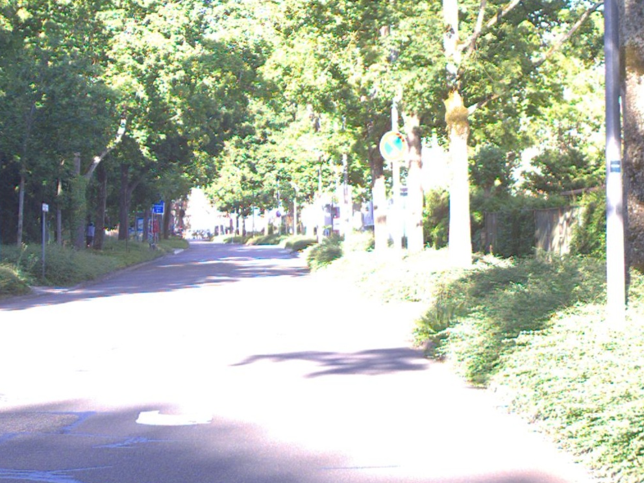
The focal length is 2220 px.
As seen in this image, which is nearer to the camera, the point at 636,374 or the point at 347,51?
the point at 636,374

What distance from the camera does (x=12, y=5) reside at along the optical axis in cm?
4361

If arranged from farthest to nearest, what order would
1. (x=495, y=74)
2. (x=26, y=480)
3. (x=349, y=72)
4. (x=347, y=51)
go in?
1. (x=349, y=72)
2. (x=347, y=51)
3. (x=495, y=74)
4. (x=26, y=480)

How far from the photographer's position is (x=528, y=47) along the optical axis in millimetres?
45607

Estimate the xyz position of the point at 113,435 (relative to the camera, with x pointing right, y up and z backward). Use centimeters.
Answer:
(-146, -136, -1562)

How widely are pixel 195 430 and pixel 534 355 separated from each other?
14.9ft

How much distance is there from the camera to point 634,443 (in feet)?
44.2

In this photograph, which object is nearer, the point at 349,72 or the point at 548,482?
the point at 548,482

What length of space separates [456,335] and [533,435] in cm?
1017

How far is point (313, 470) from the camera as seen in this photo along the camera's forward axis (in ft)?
44.1

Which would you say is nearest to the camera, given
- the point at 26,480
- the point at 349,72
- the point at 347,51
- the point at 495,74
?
the point at 26,480

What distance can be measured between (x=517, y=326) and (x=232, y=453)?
679 cm

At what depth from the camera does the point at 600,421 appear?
14.3 m

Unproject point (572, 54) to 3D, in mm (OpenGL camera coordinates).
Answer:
(5014, 3718, -44781)

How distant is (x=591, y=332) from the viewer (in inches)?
664

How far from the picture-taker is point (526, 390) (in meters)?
17.4

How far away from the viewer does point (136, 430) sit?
1606cm

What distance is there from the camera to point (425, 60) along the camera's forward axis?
1675 inches

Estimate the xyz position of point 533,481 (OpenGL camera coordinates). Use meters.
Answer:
(1.22, -1.38, -12.94)

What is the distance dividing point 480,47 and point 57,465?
1112 inches

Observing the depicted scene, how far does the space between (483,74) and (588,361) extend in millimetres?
25294

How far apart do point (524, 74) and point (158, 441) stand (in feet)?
84.8
